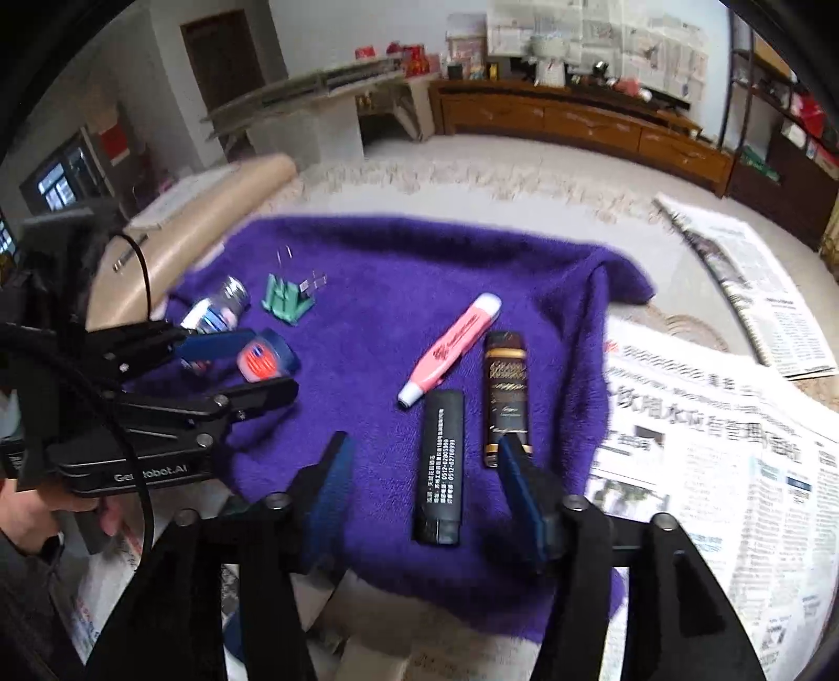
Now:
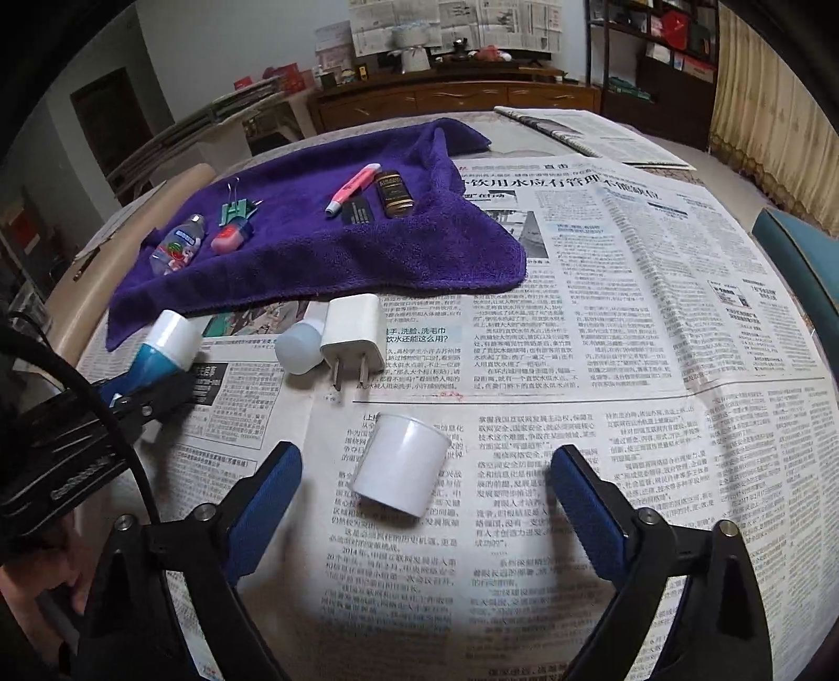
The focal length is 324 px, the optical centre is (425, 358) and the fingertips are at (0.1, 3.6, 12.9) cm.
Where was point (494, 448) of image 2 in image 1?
out of view
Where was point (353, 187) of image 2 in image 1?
[449, 358]
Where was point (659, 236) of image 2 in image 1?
[768, 556]
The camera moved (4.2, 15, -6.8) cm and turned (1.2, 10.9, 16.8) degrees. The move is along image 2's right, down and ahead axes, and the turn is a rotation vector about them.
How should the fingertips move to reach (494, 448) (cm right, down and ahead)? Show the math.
In image 1: out of view, so can't triangulate
Depth ≈ 12.5 cm
Right of the camera ≈ 2.8 cm
Down from the camera ≈ 3.7 cm
Offset = (right, down, depth) − fingertips = (2.8, 3.7, 12.5) − (0.1, 3.6, 12.9) = (2.7, 0.1, -0.4) cm
Would the fingertips close on that exact spot? maybe
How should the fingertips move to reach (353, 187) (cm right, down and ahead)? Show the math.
In image 1: (449, 358)
Lens distortion: too large to triangulate
Depth ≈ 24.2 cm
Right of the camera ≈ -6.1 cm
Down from the camera ≈ -14.4 cm
Offset = (right, down, depth) − fingertips = (-6.1, -14.4, 24.2) − (0.1, 3.6, 12.9) = (-6.2, -18.0, 11.3) cm
Would the fingertips close on that exact spot? no
